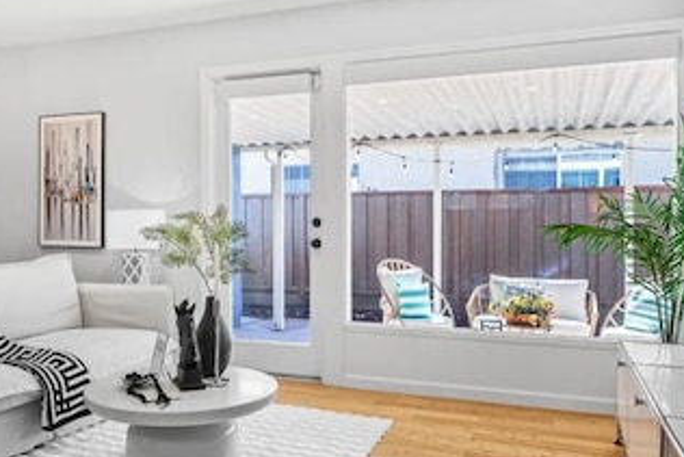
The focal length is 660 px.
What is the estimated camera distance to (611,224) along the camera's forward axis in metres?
3.80

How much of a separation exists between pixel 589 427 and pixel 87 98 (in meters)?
4.12

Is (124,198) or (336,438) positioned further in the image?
(124,198)

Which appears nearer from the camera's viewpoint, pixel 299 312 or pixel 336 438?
pixel 336 438

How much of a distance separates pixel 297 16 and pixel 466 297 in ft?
7.02

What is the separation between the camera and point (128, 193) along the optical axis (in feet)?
16.0

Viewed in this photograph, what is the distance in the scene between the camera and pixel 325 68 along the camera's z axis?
429 centimetres

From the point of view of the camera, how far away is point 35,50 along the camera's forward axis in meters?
5.18

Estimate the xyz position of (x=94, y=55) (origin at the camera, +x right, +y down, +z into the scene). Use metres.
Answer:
(-1.92, -1.34, 4.98)

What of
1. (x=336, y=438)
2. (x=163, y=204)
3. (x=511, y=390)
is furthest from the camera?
(x=163, y=204)

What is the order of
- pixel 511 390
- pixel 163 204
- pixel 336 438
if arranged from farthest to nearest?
pixel 163 204
pixel 511 390
pixel 336 438

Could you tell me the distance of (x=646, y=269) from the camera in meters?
3.39

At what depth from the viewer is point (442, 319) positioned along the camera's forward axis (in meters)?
4.19

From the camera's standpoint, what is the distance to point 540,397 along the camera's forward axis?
12.8 ft

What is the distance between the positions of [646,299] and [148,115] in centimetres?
350

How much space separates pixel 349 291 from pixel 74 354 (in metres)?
1.80

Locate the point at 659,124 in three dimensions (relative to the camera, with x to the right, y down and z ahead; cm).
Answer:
(174, -58, 378)

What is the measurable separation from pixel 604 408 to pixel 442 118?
194 cm

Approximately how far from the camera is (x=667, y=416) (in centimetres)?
199

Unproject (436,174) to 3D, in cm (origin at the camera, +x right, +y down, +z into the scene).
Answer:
(59, -35, 427)

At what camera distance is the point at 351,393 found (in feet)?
13.6

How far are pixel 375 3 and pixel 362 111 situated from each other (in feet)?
2.23
